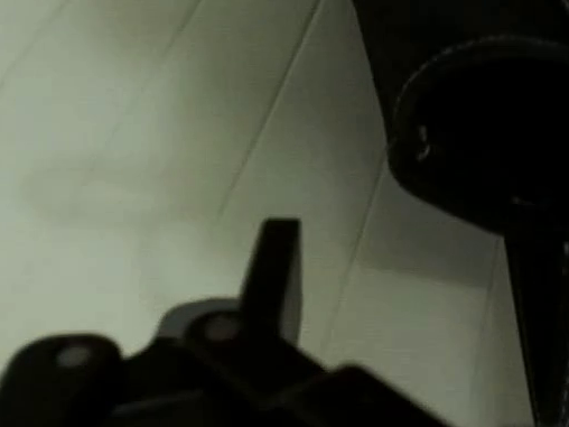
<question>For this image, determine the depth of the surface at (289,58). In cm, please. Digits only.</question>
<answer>57.0</answer>
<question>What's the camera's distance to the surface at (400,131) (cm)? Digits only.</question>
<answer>35.0</answer>
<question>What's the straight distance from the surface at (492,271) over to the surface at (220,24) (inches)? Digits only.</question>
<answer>10.2</answer>
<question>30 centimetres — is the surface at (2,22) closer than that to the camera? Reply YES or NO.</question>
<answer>NO.</answer>
